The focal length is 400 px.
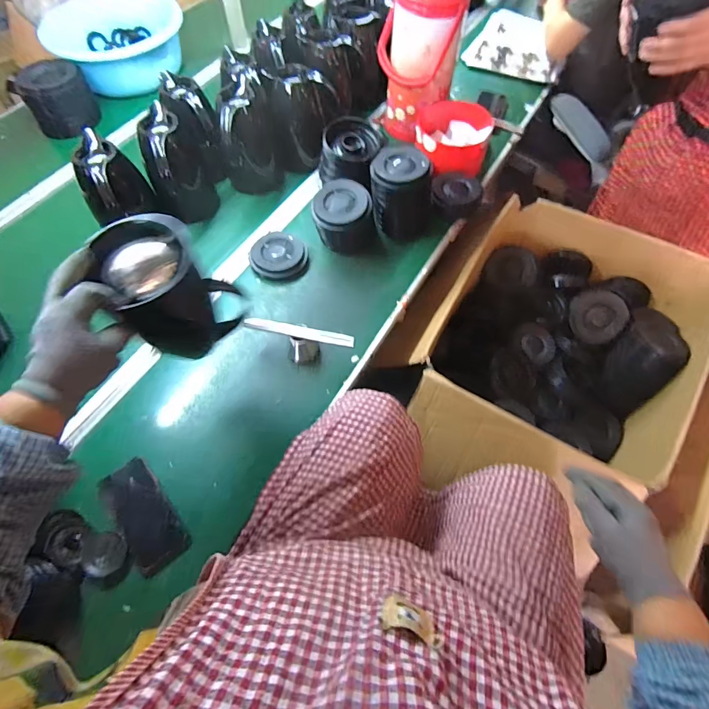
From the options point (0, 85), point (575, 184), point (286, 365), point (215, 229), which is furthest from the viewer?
point (0, 85)

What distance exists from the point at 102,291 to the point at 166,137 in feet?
1.662

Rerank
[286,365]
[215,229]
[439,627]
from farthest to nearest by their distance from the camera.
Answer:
[215,229]
[286,365]
[439,627]

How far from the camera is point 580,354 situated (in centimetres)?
95.7

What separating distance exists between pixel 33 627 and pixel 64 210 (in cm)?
88.5

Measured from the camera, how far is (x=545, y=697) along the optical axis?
27.6 cm

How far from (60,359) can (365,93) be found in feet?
3.358

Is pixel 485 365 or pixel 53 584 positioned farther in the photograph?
pixel 485 365

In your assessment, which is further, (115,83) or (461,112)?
(115,83)

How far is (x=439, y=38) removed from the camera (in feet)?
2.847

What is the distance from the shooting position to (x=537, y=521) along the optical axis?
21.05 inches

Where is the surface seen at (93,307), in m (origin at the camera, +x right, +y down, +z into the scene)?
(-0.270, -0.048, 0.419)

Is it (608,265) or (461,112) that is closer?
(461,112)

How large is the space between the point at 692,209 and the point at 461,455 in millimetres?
714

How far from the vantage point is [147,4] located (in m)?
1.306

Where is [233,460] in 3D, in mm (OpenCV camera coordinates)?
(-200, 174, 667)

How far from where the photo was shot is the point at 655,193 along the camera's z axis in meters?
0.878

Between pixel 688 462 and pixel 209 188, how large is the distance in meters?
1.147

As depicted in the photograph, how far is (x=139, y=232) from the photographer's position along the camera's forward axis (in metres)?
0.503

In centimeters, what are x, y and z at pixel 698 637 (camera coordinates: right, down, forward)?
(31.0, 25.6, 36.5)

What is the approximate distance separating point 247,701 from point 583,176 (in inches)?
59.06

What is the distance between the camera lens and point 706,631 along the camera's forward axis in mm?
370

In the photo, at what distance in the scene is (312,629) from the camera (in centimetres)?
27.7
